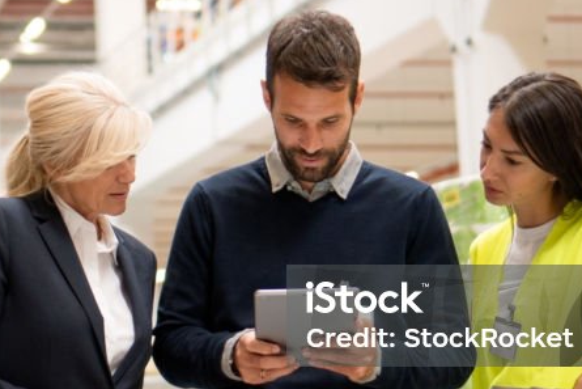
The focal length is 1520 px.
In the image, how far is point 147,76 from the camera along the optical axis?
76.7 feet

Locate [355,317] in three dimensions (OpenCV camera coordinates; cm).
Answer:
(10, 19, 238)

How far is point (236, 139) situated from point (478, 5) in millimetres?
6830

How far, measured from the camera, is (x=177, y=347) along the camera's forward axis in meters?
2.72

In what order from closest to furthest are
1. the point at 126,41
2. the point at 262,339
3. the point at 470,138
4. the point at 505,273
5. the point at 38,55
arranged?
the point at 262,339 → the point at 505,273 → the point at 470,138 → the point at 126,41 → the point at 38,55

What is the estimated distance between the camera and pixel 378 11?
15.9m

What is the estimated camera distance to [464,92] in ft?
44.9

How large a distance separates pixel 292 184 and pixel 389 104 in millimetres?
18514

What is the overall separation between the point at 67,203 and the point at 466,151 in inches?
415

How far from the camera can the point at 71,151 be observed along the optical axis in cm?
274

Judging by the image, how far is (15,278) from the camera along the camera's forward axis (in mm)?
2739

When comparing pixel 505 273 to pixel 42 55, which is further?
pixel 42 55

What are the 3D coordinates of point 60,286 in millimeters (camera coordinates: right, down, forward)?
(-418, 167, 2753)

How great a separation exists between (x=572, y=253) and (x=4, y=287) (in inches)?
40.5

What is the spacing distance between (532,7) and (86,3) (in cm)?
1951

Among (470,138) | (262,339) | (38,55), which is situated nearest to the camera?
(262,339)

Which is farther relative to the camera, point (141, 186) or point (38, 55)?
point (38, 55)

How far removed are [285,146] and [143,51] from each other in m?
20.6

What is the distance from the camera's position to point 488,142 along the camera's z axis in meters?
2.95

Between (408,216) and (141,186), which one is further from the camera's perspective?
(141,186)

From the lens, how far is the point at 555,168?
9.38 feet

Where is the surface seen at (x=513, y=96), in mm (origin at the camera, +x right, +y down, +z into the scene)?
(410, -182, 2871)

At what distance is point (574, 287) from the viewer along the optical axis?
2.70m
